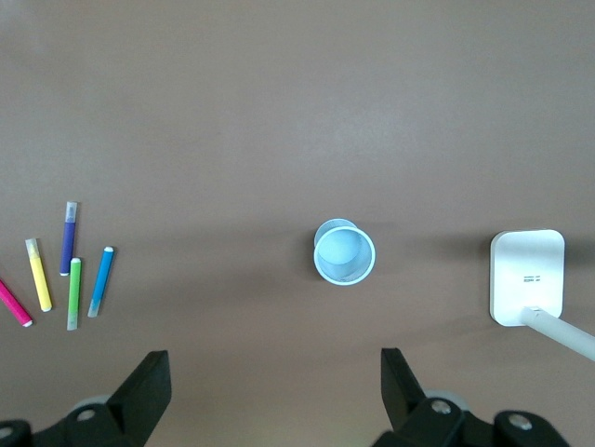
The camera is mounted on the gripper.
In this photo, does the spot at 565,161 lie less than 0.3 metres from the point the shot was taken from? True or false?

false

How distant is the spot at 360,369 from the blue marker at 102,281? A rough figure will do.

around 49 centimetres

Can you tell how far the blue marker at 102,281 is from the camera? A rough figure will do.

around 63 centimetres

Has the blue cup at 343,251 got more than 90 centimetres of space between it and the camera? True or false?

false

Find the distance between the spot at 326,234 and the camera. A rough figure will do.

around 52 centimetres

